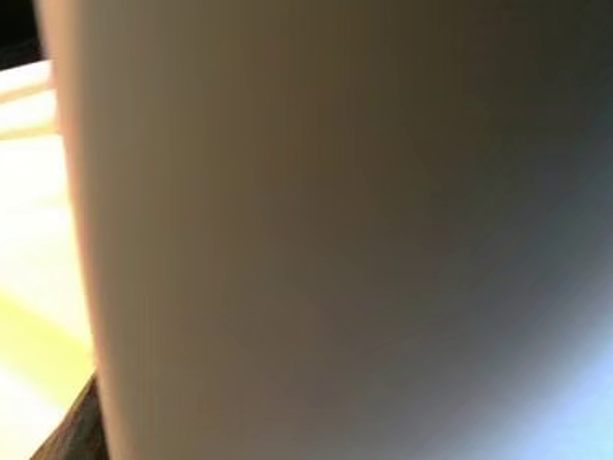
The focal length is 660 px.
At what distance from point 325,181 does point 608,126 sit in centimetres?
2.0

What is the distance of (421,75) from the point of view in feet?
0.15

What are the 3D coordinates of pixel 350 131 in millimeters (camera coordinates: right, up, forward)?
(3, 7, 47)

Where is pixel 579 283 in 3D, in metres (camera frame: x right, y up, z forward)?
(0.021, -0.004, 0.050)

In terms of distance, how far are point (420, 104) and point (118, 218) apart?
1.04 inches

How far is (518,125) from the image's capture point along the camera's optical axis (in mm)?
46

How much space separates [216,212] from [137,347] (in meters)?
0.02

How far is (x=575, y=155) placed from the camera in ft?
0.15

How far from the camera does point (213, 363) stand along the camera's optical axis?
5.5cm

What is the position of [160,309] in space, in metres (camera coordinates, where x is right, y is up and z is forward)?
(-0.013, -0.007, 0.055)

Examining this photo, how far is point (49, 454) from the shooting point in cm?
6.6

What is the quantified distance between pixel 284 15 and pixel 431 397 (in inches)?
1.25

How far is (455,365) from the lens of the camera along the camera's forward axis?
5.2 centimetres

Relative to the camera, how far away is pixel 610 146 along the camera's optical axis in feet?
0.15

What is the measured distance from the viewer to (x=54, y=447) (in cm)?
6.6

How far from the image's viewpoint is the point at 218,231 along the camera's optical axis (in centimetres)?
5.1
